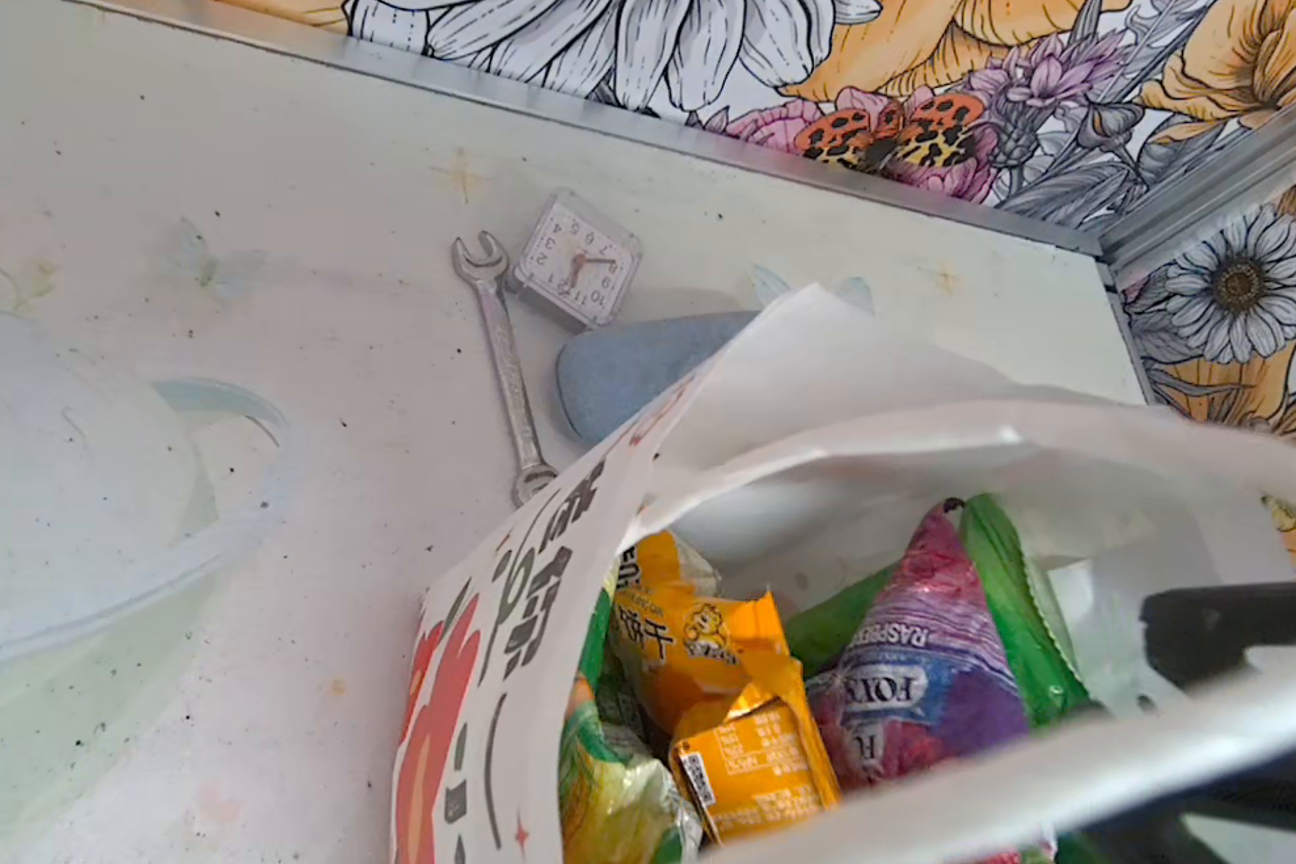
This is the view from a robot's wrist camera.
1. Looking through the camera, how would the small square clock @ 575,270 have to move, left/right, up/down and forward/back, to end up at the wrench @ 478,258?
5.1 centimeters to the left / 0.5 centimeters up / 0.5 centimeters back
2. Is the small square clock under 2.6 centimeters wide? Write 1 for yes and 0 for no.
0
